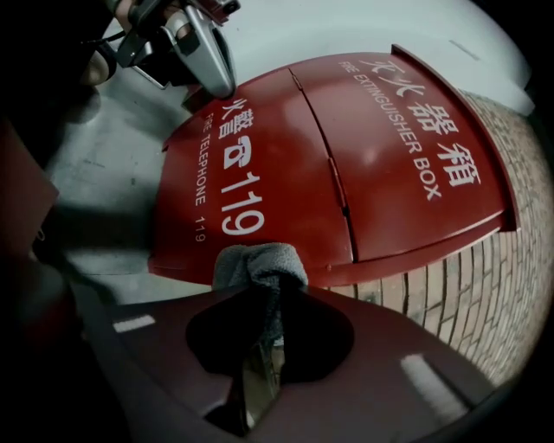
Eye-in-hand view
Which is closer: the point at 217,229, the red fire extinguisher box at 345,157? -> red fire extinguisher box at 345,157
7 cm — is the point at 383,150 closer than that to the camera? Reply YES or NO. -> NO
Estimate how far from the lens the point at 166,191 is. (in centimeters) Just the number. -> 20.2
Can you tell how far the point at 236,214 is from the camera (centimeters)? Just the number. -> 13.3
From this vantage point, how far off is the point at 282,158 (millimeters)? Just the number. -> 124
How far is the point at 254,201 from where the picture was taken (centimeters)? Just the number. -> 12.8
